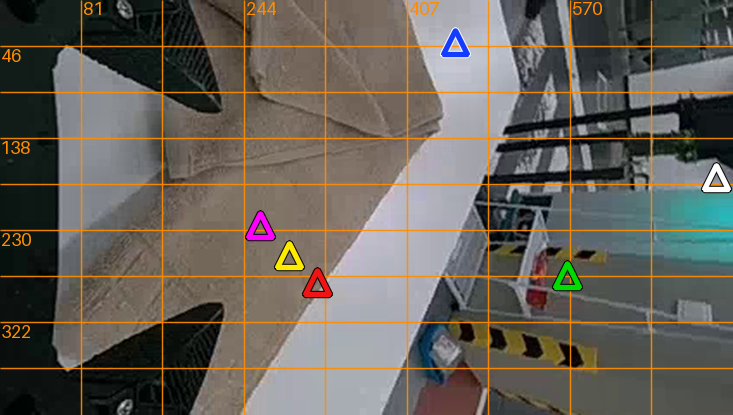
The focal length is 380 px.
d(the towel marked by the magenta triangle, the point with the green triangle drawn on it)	2.32 metres.
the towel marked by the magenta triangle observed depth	0.31 metres.
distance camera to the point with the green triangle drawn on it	2.22 metres.
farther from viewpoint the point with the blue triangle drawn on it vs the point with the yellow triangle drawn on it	The point with the blue triangle drawn on it.
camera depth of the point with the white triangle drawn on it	7.16 metres.
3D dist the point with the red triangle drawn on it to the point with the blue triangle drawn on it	0.46 metres.
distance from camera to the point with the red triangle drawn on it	0.36 metres.
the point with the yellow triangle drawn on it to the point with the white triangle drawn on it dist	9.58 metres.
